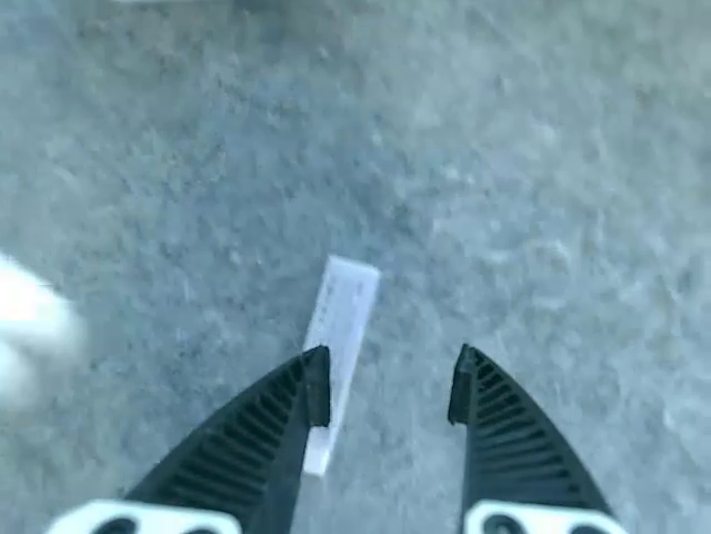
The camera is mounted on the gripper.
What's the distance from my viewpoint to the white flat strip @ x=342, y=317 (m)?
0.163
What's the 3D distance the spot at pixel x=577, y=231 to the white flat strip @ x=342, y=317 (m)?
0.079
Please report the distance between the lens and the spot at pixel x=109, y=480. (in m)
0.167
